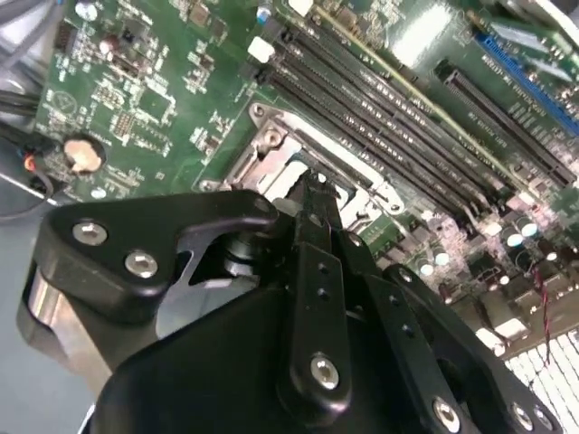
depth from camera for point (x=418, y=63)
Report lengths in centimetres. It's 16.1 cm away.
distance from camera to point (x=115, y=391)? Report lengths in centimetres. Depth: 5.2 cm.
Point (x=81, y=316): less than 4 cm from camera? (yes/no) No
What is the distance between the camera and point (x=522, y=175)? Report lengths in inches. The camera is 7.3 in from point (x=522, y=175).
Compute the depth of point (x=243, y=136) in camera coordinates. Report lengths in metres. 0.189 m from the camera.
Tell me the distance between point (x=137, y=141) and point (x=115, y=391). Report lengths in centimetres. About 16.8 cm apart.
